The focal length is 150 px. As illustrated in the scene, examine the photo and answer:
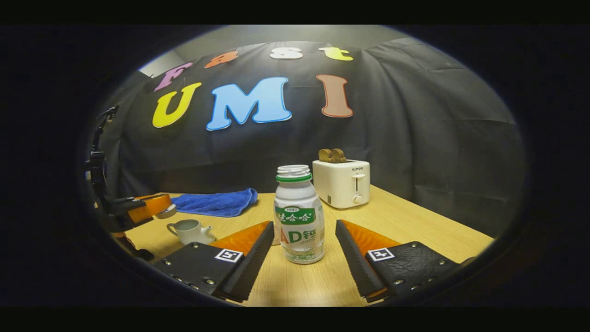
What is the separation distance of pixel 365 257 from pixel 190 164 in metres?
0.72

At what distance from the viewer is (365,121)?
0.56 meters

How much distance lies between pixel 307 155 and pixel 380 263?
1.800 feet

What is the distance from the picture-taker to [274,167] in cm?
58.8

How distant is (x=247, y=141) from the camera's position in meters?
0.56

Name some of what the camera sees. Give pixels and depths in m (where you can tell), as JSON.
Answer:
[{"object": "light wooden table", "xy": [415, 225], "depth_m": 0.232}, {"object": "round white teapot lid", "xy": [166, 212]}]

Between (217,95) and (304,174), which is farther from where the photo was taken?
(217,95)

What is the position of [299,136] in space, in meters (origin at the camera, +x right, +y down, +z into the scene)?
(0.030, -0.195, 0.565)

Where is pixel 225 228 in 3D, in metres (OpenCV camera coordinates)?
(-0.164, 0.133, 0.332)

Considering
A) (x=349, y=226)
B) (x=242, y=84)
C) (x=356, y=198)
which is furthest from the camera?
(x=242, y=84)

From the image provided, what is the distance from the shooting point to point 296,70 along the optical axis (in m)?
0.49

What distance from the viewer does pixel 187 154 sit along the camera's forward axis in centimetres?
55.7

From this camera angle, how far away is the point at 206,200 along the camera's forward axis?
0.45m

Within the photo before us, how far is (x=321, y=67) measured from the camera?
0.49 metres

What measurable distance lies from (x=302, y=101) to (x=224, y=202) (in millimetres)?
512

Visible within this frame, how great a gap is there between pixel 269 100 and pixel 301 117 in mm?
151

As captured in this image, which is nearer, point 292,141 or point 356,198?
point 356,198

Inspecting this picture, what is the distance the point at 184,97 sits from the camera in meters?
0.49
